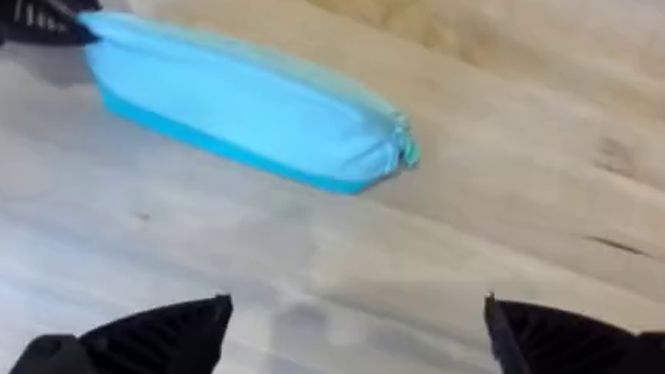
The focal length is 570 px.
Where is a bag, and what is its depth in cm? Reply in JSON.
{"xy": [244, 103], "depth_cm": 38.4}
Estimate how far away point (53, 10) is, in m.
0.369
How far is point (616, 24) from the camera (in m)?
0.485
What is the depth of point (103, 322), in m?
0.443
